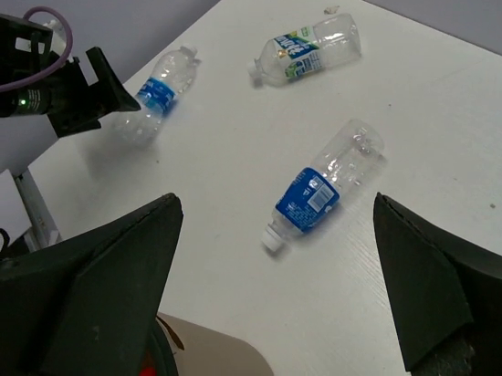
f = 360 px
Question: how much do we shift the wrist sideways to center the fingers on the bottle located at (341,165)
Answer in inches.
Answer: 3.1 inches right

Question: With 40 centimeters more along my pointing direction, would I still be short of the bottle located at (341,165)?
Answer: No

